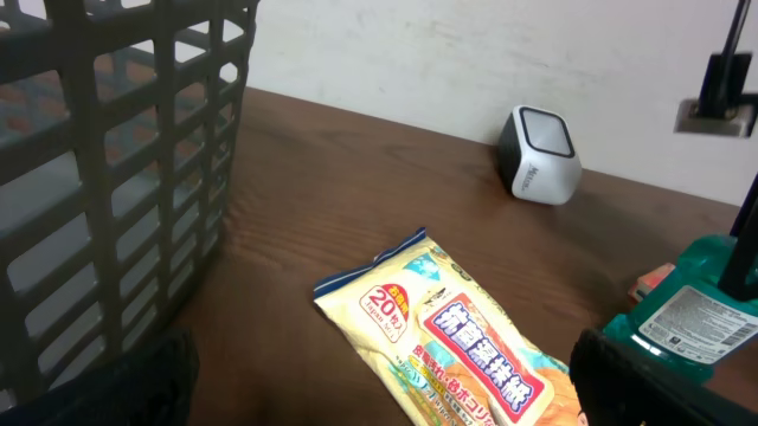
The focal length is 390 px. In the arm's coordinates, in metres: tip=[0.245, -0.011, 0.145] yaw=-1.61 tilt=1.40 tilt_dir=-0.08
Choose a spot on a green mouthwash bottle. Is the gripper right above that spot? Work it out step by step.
Green mouthwash bottle: at (691, 323)
Going straight down, the gripper lands: below the picture
Error right in the picture ≈ 0.250 m
Error up in the picture ≈ 0.119 m
Picture right, in the arm's axes = (cos(yaw), sin(yaw)) = (cos(-1.61), sin(-1.61)) = (-0.039, -0.999)
Picture up, in the arm's axes = (-sin(yaw), cos(yaw)) = (0.999, -0.039)
Move = error right * picture right + error up * picture up = 0.250 * (-0.039, -0.999) + 0.119 * (0.999, -0.039) = (0.109, -0.254) m
Target = tip + move = (0.245, -0.011) + (0.109, -0.254) = (0.354, -0.265) m
Length of the move = sqrt(0.109^2 + (-0.254)^2) = 0.276 m
Lined up (within 0.02 m)? 0.276 >= 0.02, so no
